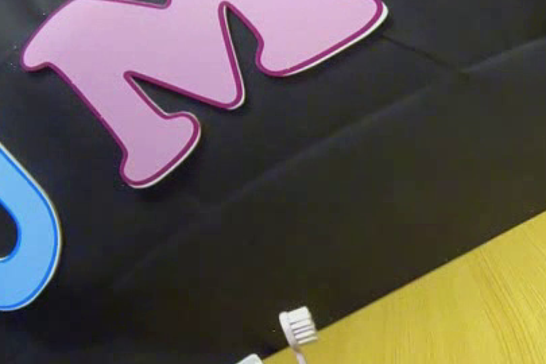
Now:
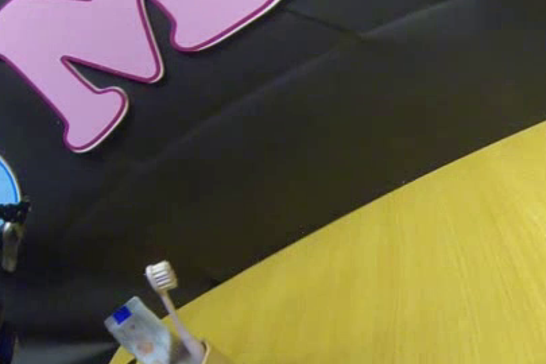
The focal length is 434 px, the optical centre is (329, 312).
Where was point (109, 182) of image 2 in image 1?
[169, 226]
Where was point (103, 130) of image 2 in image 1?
[168, 162]
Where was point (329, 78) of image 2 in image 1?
[425, 118]
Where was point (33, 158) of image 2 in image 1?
[79, 192]
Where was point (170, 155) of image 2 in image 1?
[243, 196]
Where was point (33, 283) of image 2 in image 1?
[68, 339]
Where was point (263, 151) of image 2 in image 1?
[350, 196]
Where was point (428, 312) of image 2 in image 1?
out of view
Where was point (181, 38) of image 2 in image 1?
[268, 60]
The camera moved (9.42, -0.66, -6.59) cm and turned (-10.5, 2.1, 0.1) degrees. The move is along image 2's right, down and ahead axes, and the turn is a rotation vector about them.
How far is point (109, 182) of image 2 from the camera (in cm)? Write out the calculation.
Match in image 1: (169, 226)
Lens distortion: too large to triangulate
Estimated depth ≈ 54.9 cm
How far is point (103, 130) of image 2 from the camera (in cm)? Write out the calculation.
Match in image 1: (168, 162)
Lens distortion: too large to triangulate
Estimated depth ≈ 48.4 cm
